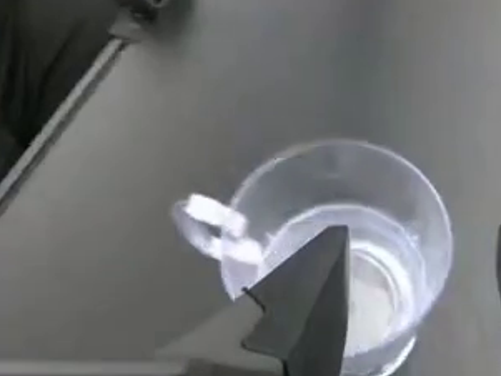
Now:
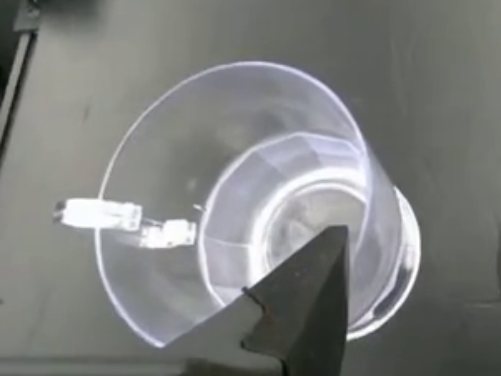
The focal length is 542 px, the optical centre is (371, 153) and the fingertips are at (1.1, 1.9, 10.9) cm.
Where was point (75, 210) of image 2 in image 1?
[197, 204]
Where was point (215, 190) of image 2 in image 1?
[289, 227]
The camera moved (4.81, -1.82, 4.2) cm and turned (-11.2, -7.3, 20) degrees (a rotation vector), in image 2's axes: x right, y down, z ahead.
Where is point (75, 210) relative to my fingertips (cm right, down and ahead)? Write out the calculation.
In image 1: (197, 204)
Lens distortion: small
Without the rotation = (197, 204) rotated by (11.2, 7.3, -20) degrees = (279, 142)
Shift in x = 279 − 75 = 204 px
Pixels from centre = 279 − 371 = -92 px
Depth = (focal length × move right − pixels from centre × move ahead) / shift = (542 × 4.81 − (-92) × 4.2) / 204 = (2607.02 − (-386.4)) / 204 = 2993.42 / 204 = 14.7 cm
Right of the camera = (x − centre x) × depth / focal length = (75 − 371) × 14.7 / 542 = -8.0 cm
Down from the camera = (y − centre y) × depth / focal length = (210 − 153) × 14.7 / 542 = 1.5 cm
From the fingertips = (right, down, depth) − fingertips = (-8.0, 1.5, 14.7) − (1.1, 1.9, 10.9) = (-9.1, -0.4, 3.8) cm
If I closed now, would that point be between the fingertips? no
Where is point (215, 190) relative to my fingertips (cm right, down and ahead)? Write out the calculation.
In image 1: (289, 227)
Lens distortion: small
Without the rotation = (289, 227) rotated by (11.2, 7.3, -20) degrees = (369, 134)
Shift in x = 369 − 215 = 154 px
Pixels from centre = 369 − 371 = -2 px
Depth = (focal length × move right − pixels from centre × move ahead) / shift = (542 × 4.81 − (-2) × 4.2) / 154 = (2607.02 − (-8.4)) / 154 = 2615.42 / 154 = 17.0 cm
Right of the camera = (x − centre x) × depth / focal length = (215 − 371) × 17.0 / 542 = -4.9 cm
Down from the camera = (y − centre y) × depth / focal length = (190 − 153) × 17.0 / 542 = 1.2 cm
From the fingertips = (right, down, depth) − fingertips = (-4.9, 1.2, 17.0) − (1.1, 1.9, 10.9) = (-6.0, -0.7, 6.1) cm
If I closed now, would that point be between the fingertips? no
